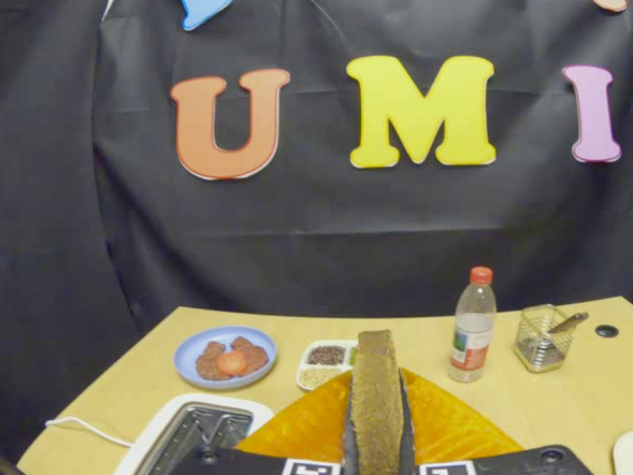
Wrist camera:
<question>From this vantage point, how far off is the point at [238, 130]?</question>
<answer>That's 822mm.</answer>
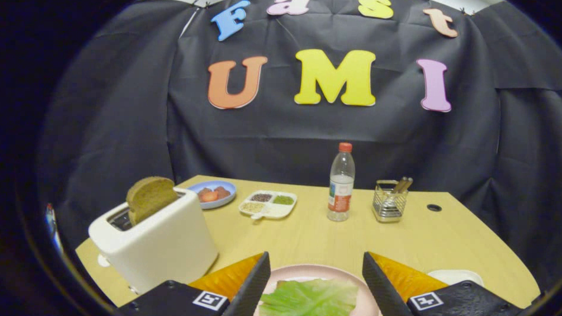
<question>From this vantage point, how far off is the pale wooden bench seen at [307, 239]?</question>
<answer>That's 405mm.</answer>
